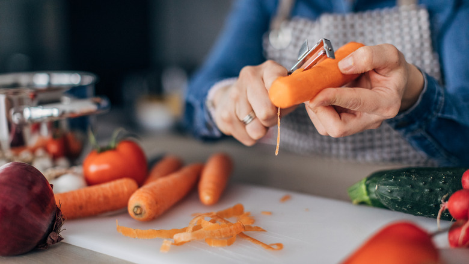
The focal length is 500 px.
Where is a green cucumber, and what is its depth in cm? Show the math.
Pixel: (409, 190)
Edges: (349, 193), (462, 186)
Apparent size = sqrt((462 - 349)**2 + (193 - 186)**2) = 113 px
True size ~ 14.7 cm
Distance from the camera = focal length * true size / apparent size = 500 * 14.7 / 113 = 65.0 cm
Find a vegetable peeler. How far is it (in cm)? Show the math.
Pixel: (312, 54)
Edges: (288, 72), (331, 44)
Apparent size = sqrt((331 - 288)**2 + (72 - 44)**2) = 51 px
True size ~ 6.1 cm
Distance from the camera = focal length * true size / apparent size = 500 * 6.1 / 51 = 59.8 cm
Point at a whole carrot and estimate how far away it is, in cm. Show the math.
Pixel: (312, 79)
Edges: (271, 100), (362, 46)
Apparent size = sqrt((362 - 271)**2 + (100 - 46)**2) = 106 px
True size ~ 11.9 cm
Distance from the camera = focal length * true size / apparent size = 500 * 11.9 / 106 = 56.1 cm
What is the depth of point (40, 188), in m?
0.584
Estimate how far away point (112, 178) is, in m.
0.751
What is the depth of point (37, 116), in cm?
72.6
